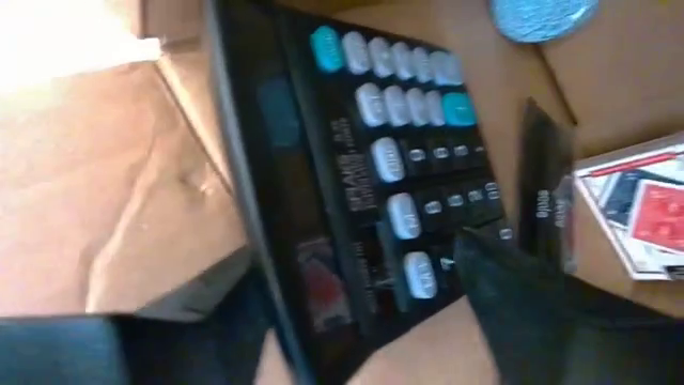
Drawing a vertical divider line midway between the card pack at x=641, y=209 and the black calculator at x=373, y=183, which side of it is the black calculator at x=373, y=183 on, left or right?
Left
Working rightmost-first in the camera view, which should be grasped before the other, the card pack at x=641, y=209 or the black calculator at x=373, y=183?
The card pack
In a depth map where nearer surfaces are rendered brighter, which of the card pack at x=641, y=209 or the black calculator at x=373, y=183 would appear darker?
The card pack
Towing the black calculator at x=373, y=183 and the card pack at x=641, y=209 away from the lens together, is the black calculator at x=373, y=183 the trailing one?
Yes
